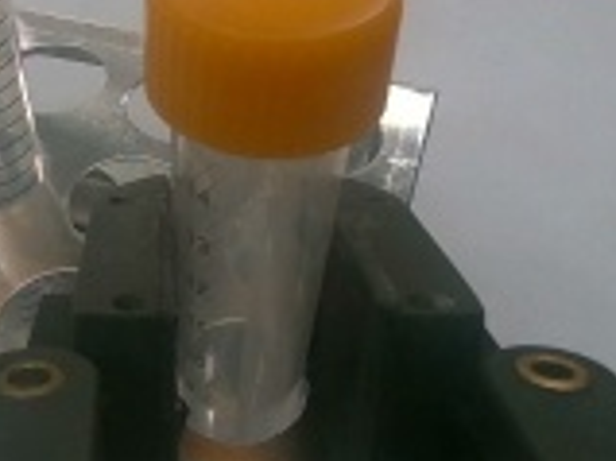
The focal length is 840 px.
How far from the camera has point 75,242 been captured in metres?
0.117

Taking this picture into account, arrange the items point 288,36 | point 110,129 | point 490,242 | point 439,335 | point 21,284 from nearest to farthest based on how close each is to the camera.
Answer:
point 288,36
point 439,335
point 21,284
point 110,129
point 490,242

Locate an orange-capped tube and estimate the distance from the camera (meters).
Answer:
[261,184], 0.070 meters

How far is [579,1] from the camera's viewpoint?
0.963ft

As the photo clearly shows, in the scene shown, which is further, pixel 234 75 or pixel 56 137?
pixel 56 137

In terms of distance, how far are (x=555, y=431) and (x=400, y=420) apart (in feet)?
0.051

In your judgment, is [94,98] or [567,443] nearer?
[567,443]

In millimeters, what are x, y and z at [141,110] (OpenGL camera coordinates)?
(-28, 20, -136)

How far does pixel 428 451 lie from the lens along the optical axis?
8.3 centimetres

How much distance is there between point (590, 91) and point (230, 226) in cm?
21.4

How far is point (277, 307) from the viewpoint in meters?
0.082

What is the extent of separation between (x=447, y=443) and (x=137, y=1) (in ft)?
0.750

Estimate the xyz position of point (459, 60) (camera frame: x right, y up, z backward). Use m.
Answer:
(0.045, 0.052, -0.270)

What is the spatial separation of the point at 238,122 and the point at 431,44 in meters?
0.222

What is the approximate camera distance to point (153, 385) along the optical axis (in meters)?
0.076

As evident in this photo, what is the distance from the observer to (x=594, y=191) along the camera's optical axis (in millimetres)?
237

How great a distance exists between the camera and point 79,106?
0.135 metres

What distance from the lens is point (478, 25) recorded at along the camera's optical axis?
0.282m
